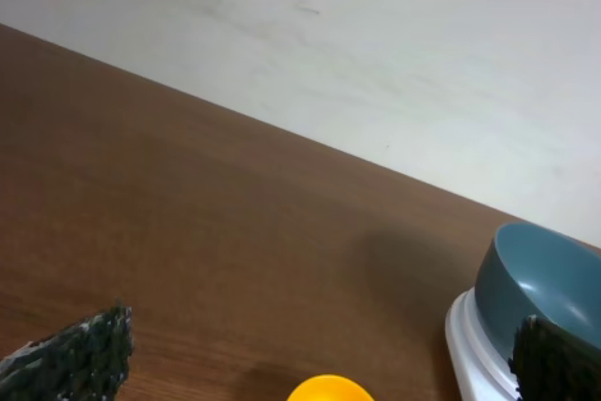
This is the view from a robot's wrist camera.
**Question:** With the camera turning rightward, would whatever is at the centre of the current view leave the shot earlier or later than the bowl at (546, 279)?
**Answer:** earlier

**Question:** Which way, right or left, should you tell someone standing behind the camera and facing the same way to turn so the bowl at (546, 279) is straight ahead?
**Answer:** right

